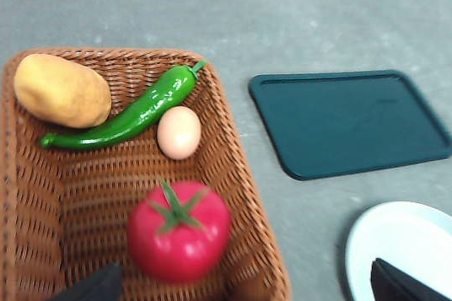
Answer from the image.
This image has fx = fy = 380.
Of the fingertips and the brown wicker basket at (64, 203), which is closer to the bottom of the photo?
The fingertips are closer to the bottom edge than the brown wicker basket at (64, 203).

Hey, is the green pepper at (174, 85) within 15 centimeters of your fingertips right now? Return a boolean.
false

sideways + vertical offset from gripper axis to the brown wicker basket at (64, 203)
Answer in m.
Move the gripper 0.164 meters left and 0.069 meters down.

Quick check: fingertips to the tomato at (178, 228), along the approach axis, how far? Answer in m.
About 0.149 meters.

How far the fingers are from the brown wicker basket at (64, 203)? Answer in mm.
It's 273 millimeters.

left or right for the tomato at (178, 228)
Left, I think.

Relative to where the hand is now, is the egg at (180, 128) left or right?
The answer is left.

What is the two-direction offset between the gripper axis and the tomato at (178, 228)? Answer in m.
Aligning the claw with the tomato at (178, 228) in the gripper's own frame takes 0.053 meters left and 0.063 meters down.

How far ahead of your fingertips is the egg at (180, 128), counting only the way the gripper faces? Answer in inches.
10.2 inches along the approach axis.

